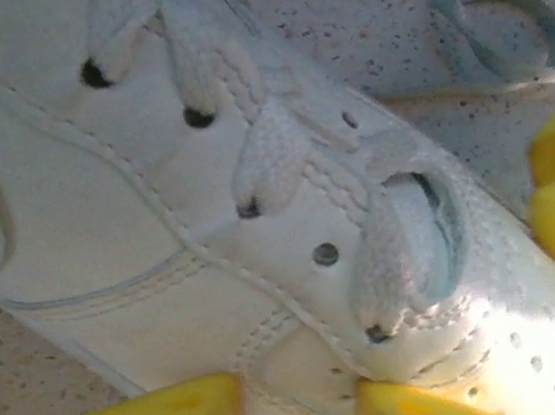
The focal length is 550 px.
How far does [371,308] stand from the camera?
8.3 centimetres

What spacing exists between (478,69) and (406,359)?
144mm

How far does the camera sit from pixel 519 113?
7.68 inches

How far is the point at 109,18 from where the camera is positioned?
0.071 m

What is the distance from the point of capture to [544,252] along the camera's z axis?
115mm

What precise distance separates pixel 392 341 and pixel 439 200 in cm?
2.5

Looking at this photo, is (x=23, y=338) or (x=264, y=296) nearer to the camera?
(x=264, y=296)

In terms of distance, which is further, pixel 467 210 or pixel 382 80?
pixel 382 80

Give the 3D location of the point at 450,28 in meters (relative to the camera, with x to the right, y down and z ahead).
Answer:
(0.065, -0.067, 0.200)

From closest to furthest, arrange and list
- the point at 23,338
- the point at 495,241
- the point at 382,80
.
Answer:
the point at 495,241, the point at 23,338, the point at 382,80

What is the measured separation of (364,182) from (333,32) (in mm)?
114

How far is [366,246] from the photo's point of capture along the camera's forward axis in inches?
3.29

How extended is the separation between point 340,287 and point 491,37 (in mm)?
161

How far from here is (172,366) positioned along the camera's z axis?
92 mm

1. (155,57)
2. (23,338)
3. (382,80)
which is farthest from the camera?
(382,80)

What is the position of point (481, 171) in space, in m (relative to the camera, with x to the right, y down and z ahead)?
(0.069, -0.012, 0.181)

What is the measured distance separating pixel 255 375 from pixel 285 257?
2.3 centimetres

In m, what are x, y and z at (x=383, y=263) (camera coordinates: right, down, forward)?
(0.016, 0.009, 0.083)

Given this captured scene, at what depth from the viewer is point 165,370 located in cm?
9.3

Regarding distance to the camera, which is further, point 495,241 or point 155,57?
point 495,241

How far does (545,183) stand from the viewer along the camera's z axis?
0.131 meters

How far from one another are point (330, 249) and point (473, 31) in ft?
0.506

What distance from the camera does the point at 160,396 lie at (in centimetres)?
8.1
